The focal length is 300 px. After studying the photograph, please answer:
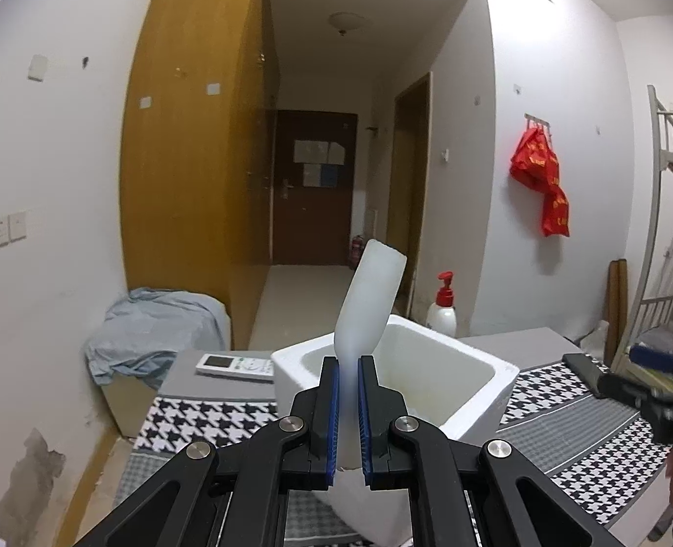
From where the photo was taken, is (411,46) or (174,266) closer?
(174,266)

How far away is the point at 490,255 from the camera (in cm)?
143.4

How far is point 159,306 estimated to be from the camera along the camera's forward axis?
1234 mm

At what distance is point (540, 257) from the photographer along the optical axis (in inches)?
58.42

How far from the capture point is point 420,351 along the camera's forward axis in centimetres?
32.8

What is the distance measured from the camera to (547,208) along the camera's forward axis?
135.7 cm

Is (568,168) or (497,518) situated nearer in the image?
(497,518)

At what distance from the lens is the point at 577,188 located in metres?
1.397

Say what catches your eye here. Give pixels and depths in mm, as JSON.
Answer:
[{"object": "long white foam strip", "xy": [367, 304], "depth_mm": 131}, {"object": "open white styrofoam box", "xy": [462, 387], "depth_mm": 287}]

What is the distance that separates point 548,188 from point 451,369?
150.0 centimetres

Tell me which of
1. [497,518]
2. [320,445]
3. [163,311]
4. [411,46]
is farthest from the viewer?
[411,46]

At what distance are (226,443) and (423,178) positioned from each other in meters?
2.289

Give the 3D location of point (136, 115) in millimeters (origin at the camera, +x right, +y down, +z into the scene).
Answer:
(-988, -787, 1095)

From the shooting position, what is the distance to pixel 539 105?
122.4cm

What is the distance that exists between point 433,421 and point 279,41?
3330 millimetres

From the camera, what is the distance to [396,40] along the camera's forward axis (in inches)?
86.41

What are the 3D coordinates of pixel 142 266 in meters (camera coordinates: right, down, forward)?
(-0.997, -0.048, 1.316)

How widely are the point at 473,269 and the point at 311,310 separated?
154.1 cm
